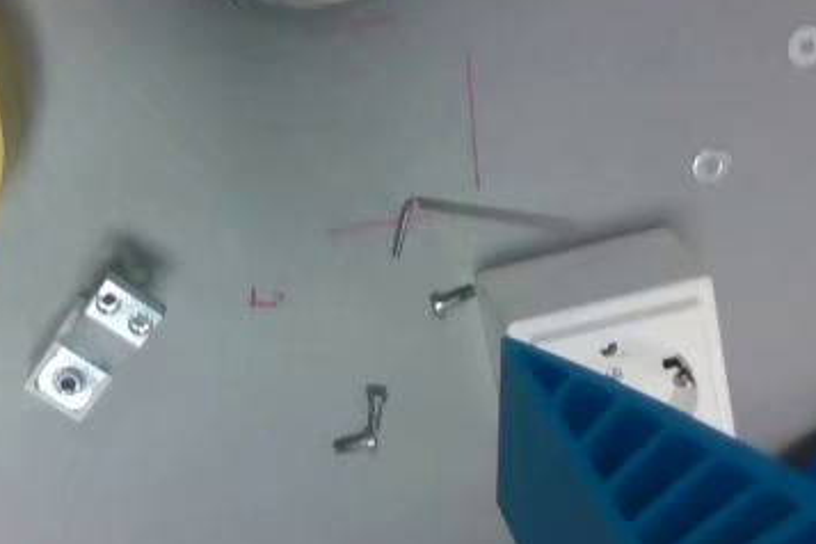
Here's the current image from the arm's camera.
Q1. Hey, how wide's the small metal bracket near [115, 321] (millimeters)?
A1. Looks like 22mm.

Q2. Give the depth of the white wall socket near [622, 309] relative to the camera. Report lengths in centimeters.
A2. About 41.4cm from the camera.

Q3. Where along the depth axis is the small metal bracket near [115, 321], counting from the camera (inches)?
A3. 16.9in, roughly.

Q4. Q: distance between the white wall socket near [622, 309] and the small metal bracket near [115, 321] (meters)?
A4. Best guess: 0.153m.

